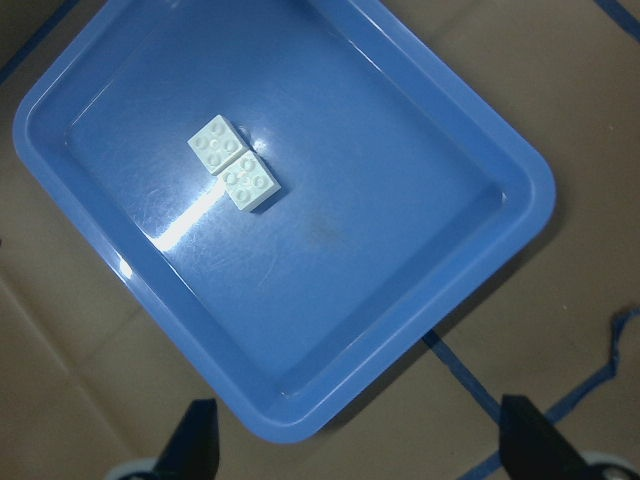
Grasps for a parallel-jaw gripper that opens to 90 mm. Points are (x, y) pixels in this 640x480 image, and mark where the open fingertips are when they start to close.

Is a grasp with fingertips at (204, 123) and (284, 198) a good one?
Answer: Yes

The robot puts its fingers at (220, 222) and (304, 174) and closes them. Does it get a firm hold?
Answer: Yes

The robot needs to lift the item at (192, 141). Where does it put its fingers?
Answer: [[211, 190], [266, 140]]

